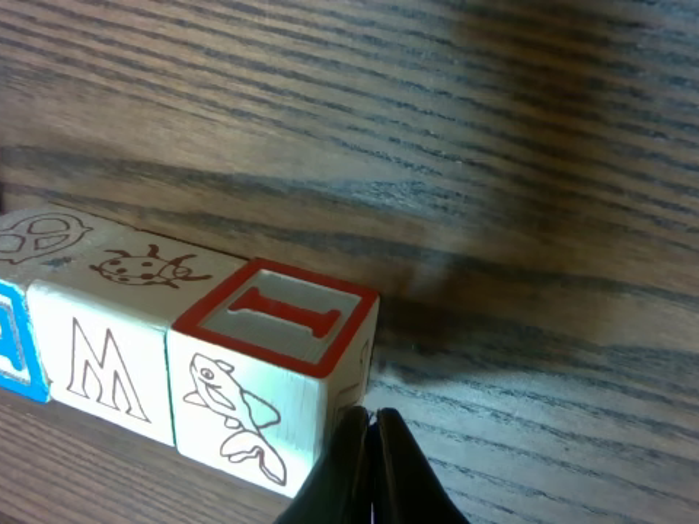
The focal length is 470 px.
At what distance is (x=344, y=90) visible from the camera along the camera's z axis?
3.28 inches

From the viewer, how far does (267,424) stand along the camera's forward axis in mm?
82

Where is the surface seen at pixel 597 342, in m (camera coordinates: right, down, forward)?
(0.047, 0.015, 0.087)

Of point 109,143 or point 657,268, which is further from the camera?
point 109,143

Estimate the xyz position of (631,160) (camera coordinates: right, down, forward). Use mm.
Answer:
(45, -16, 72)

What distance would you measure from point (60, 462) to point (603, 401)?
0.18 metres

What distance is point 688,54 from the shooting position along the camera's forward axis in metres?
0.06

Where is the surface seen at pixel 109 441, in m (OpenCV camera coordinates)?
(-0.079, 0.059, 0.158)

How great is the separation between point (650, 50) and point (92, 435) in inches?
7.18

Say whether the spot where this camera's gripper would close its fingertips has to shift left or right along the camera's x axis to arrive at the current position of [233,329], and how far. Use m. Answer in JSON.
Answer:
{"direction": "left", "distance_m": 0.024}

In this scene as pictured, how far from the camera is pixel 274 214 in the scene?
0.325 ft

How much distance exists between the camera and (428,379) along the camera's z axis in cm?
10.3

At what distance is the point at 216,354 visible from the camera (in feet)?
0.26

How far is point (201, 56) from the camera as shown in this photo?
0.09 m

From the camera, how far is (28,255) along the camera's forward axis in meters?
0.10

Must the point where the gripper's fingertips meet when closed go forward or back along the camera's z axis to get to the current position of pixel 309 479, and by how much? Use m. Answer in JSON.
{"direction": "back", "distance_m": 0.030}

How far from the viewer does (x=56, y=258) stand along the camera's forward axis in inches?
3.84

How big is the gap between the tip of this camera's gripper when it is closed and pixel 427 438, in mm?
23

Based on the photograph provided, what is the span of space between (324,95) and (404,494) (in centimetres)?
6.6

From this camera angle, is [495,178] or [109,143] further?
[109,143]

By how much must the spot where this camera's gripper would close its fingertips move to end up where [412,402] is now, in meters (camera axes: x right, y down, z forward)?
(0.011, -0.002, 0.013)

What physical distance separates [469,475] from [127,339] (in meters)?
0.08

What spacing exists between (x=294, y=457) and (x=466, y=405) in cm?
4.1

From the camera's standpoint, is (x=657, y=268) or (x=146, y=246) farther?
(x=146, y=246)

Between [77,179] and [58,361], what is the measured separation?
0.145ft
